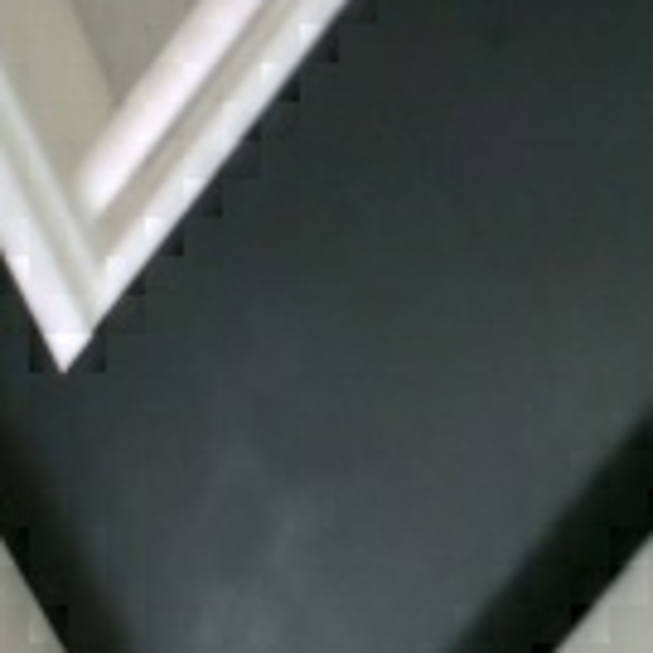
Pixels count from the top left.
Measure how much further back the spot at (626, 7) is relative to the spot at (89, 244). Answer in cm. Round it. around 6 cm
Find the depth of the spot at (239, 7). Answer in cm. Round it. around 13 cm
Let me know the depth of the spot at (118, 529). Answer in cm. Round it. around 20 cm
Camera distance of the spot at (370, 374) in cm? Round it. around 20 cm
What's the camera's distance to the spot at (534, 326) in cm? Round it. around 20 cm
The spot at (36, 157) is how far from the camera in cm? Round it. around 13 cm
